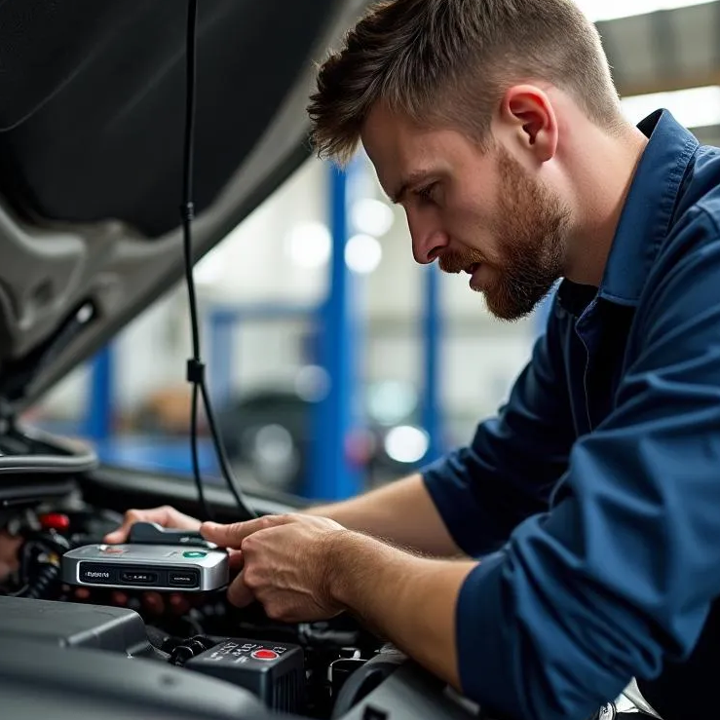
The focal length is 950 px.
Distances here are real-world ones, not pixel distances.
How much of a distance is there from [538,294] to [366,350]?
1491cm

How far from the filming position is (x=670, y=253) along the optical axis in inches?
33.0

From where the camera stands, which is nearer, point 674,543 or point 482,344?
point 674,543

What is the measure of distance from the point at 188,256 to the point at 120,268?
0.51m

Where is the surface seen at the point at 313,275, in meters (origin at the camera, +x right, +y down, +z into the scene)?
(-0.68, -1.23, 13.81)

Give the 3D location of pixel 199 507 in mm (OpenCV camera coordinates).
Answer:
(-241, 220, 1424)

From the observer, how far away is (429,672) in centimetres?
80

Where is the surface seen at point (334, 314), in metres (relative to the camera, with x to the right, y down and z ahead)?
(-0.11, -0.21, 4.31)

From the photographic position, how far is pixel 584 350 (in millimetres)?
1108

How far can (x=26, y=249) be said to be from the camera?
4.87 feet

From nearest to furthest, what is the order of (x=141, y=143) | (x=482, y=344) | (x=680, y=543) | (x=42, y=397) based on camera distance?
1. (x=680, y=543)
2. (x=141, y=143)
3. (x=42, y=397)
4. (x=482, y=344)

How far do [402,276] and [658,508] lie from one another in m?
14.9

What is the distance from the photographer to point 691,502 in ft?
2.24

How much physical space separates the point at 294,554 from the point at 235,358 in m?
13.6

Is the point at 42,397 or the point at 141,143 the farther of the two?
the point at 42,397

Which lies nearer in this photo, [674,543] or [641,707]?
[674,543]

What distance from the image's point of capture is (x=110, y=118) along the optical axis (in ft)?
4.31

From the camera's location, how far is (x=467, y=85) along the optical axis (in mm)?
936

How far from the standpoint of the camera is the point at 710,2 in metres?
6.64

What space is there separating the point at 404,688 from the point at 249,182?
1071 millimetres

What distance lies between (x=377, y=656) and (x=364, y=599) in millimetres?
94

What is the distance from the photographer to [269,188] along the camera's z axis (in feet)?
5.50

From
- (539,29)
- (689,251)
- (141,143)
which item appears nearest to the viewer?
(689,251)
